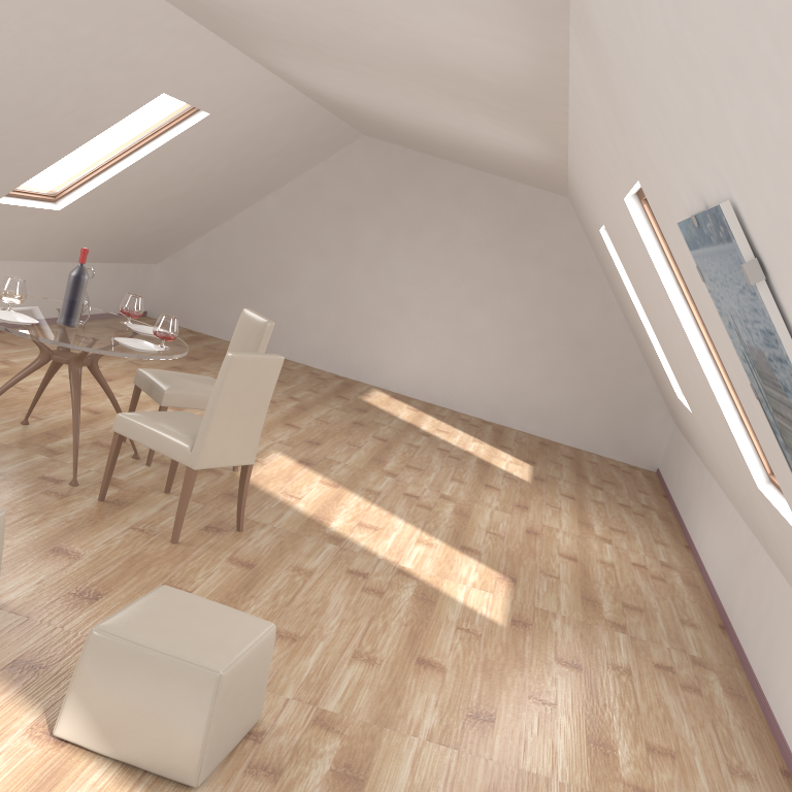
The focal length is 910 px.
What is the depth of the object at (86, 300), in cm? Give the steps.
Edges: (92, 266), (83, 325)
Real size ≈ 33.2 cm
Apparent size = √((92 - 83)² + (325 - 266)²) = 60 px
Distance = focal length · real size / apparent size = 910 · 33.2 / 60 = 503.5 cm
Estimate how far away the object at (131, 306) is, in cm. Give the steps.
Edges: (131, 293), (131, 319)
Real size ≈ 16.1 cm
Apparent size = 319 - 293 = 26 px
Distance = focal length · real size / apparent size = 910 · 16.1 / 26 = 563.5 cm
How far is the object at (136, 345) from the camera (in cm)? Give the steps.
Edges: (112, 339), (166, 349)
Real size ≈ 29.9 cm
Apparent size = √((166 - 112)² + (349 - 339)²) = 55 px
Distance = focal length · real size / apparent size = 910 · 29.9 / 55 = 494.7 cm
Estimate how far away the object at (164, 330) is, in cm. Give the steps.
Edges: (166, 314), (166, 346)
Real size ≈ 18.0 cm
Apparent size = 346 - 314 = 32 px
Distance = focal length · real size / apparent size = 910 · 18.0 / 32 = 511.9 cm
